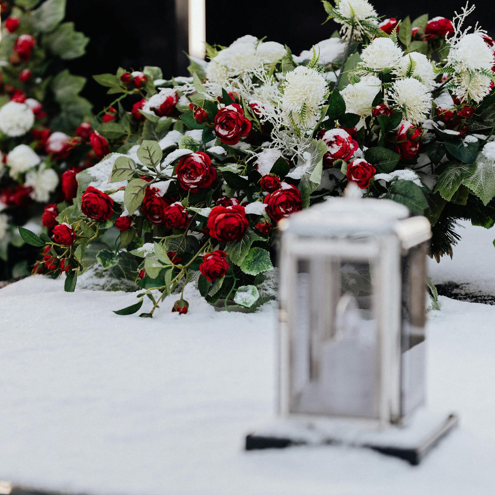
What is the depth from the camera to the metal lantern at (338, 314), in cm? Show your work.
Edge pixels: (350, 197), (350, 445)
Physical size across the line of sight ≈ 32.4 cm
Size in pixels = 445 - 197 = 248 px
Focal length ≈ 1850 px
Depth = focal length · physical size / size in pixels = 1850 · 32.4 / 248 = 241.7 cm
